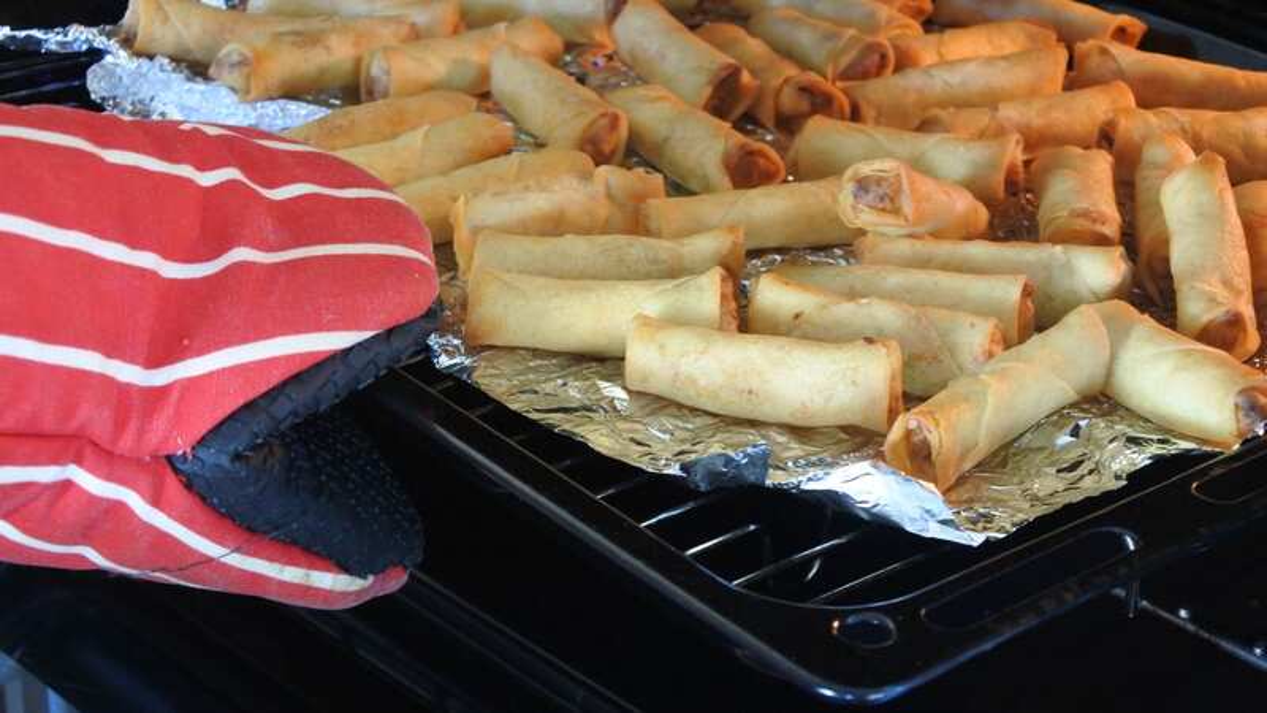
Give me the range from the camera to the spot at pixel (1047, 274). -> 39.3 inches.
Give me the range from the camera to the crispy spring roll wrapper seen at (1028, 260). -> 39.4 inches.
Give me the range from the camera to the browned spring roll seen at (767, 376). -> 36.4 inches.
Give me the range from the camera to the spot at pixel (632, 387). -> 37.1 inches.
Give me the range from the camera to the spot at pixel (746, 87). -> 45.7 inches.
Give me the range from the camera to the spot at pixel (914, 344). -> 37.3 inches.
